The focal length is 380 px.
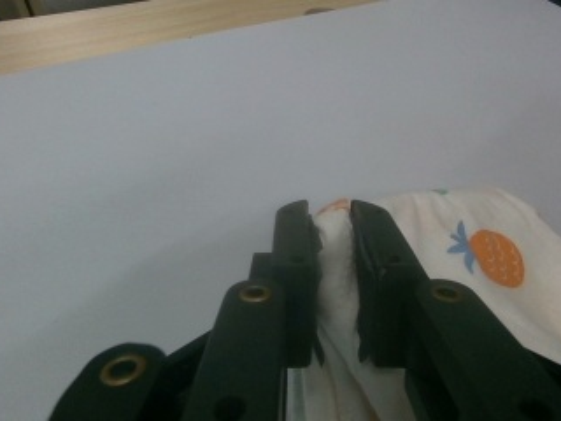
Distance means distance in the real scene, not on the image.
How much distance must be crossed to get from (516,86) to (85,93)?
0.297 metres

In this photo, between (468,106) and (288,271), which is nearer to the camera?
(288,271)

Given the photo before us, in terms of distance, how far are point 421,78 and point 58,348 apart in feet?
0.874

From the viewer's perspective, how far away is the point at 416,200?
171mm

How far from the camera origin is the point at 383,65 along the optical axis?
0.274m

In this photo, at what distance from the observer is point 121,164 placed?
182 millimetres

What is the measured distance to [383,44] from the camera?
0.292 m

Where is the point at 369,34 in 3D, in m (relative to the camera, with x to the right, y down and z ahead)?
(0.071, -0.140, 0.299)

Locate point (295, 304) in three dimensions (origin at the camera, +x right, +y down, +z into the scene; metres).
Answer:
(0.003, 0.020, 0.082)

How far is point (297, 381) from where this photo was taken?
0.084 m

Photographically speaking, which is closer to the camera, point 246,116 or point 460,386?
point 460,386

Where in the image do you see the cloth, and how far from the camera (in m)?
(481, 255), 0.159 m

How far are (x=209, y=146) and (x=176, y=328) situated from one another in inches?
3.78

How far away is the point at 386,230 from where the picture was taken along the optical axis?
0.091 meters

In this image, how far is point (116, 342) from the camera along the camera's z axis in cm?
13.2

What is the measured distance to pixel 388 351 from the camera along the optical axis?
7.8cm

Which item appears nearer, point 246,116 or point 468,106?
point 246,116

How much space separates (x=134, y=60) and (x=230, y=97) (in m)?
0.065
